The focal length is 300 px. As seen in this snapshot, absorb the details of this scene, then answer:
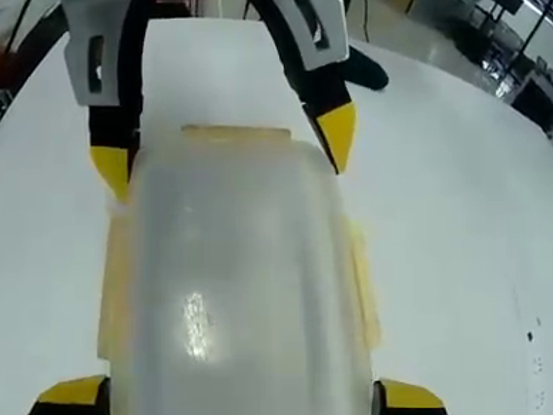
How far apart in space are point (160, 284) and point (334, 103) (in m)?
0.122

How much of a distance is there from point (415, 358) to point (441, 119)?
341mm

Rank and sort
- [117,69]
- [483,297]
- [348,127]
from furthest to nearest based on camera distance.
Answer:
[483,297], [348,127], [117,69]

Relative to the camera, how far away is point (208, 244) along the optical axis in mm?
155

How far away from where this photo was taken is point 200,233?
15.7cm

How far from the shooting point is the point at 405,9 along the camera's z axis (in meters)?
3.539

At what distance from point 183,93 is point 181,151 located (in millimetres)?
145

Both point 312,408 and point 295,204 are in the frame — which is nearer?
point 312,408

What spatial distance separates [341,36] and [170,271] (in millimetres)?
138

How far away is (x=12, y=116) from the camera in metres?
0.230

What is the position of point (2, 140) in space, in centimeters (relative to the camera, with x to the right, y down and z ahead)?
(-28.1, -8.1, 21.0)

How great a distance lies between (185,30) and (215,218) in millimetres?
351

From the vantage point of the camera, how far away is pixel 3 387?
4.27 inches

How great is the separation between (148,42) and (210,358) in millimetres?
395

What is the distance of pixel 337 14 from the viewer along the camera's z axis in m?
0.105

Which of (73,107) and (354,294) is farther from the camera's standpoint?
(73,107)

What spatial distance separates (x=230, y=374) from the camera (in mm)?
122

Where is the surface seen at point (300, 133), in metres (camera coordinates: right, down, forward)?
(0.024, -0.072, 0.286)

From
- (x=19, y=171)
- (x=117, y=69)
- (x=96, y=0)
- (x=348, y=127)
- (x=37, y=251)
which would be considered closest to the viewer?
(x=96, y=0)

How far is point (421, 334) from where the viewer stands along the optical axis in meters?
0.202

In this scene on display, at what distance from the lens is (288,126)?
288 mm

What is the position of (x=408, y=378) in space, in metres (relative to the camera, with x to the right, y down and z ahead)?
(0.103, 0.122, 0.181)
